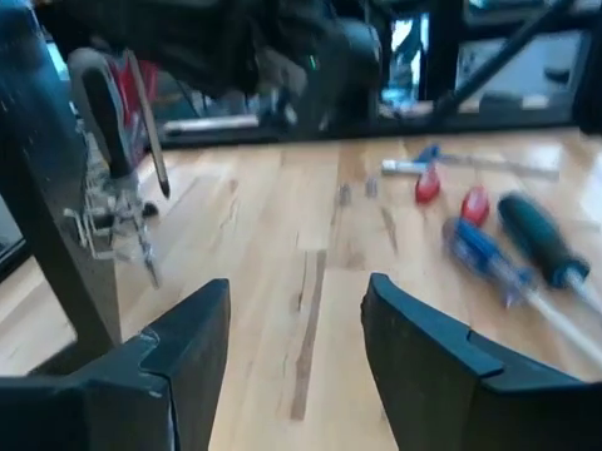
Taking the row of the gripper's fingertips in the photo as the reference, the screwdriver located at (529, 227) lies above it.
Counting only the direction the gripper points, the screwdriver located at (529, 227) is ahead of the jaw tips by 246 millimeters.
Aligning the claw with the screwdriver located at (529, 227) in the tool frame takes 230 millimeters right and 66 millimeters down.
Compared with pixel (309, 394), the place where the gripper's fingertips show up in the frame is higher.
